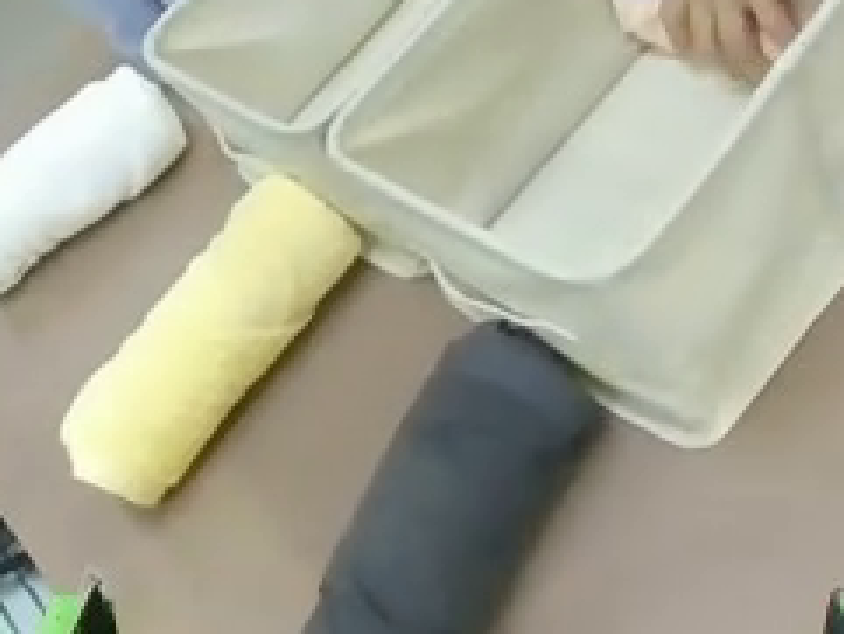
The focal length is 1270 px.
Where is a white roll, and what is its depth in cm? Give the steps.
Position in the image: (106, 141)
Edge pixels: (22, 139), (88, 225)
Span in the image = sqrt((88 - 22)**2 + (225 - 139)**2) = 108 px
True span ~ 8.3 cm
Distance from the camera = focal length * true span / span in the image = 1270 * 8.3 / 108 = 97.6 cm
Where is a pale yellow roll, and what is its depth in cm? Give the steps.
Position in the image: (246, 295)
Edge pixels: (159, 305), (253, 383)
Span in the image = sqrt((253 - 159)**2 + (383 - 305)**2) = 122 px
True span ~ 7.3 cm
Distance from the camera = focal length * true span / span in the image = 1270 * 7.3 / 122 = 76.0 cm
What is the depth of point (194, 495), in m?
0.757
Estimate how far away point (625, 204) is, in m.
0.722
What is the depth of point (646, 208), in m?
0.714
